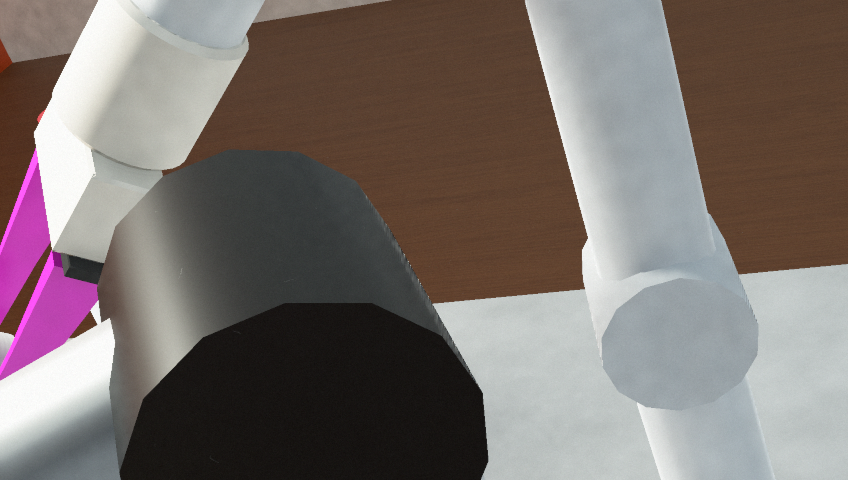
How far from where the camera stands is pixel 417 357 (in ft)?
0.928

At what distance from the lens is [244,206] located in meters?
0.311

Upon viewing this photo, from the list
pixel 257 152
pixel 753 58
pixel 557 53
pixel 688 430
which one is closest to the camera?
pixel 257 152

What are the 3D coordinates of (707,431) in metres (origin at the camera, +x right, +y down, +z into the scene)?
(0.133, 0.090, 0.686)

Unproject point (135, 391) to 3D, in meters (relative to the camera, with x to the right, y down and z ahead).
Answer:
(-0.055, 0.029, 0.279)

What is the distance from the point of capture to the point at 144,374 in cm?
27.8

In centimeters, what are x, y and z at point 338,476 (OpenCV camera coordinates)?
(-1.7, 4.7, 29.0)

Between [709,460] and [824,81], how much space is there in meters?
2.532

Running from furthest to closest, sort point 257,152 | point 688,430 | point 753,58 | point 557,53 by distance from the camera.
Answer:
point 753,58, point 688,430, point 557,53, point 257,152

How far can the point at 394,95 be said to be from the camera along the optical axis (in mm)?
3756

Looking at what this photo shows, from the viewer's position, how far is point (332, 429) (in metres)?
0.285

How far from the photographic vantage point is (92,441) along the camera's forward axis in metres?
0.304

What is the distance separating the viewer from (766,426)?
870mm

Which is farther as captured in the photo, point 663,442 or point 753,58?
point 753,58

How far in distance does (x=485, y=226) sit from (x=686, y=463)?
233.4 cm

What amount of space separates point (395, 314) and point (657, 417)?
1.429ft

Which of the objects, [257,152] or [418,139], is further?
[418,139]

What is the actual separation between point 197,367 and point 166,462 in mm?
21

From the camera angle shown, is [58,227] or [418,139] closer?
[58,227]

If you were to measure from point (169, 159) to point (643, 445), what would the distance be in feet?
1.317

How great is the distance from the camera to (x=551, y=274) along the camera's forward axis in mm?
2791

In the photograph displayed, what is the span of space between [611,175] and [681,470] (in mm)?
167

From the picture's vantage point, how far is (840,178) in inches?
108.21
